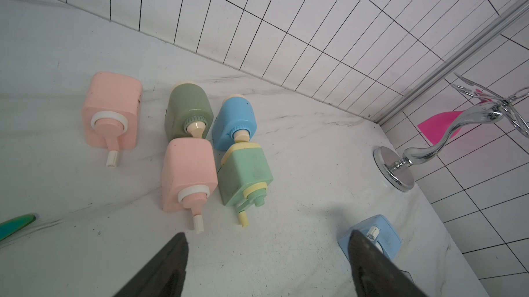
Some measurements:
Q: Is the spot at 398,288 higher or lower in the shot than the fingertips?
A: In the shot, the spot at 398,288 appears lower than the fingertips.
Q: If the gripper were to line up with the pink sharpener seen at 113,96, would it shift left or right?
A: Should be left.
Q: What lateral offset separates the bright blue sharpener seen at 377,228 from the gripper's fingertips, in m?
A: 0.173 m right, roughly.
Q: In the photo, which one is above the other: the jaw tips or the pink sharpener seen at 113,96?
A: The pink sharpener seen at 113,96 appears above the jaw tips in the photo.
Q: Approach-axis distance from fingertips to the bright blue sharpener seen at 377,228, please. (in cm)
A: Still 13.5 cm.
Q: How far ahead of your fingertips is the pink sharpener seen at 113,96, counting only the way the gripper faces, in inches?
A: The pink sharpener seen at 113,96: 6.3 in.
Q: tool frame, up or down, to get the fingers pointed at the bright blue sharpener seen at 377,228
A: Go down.
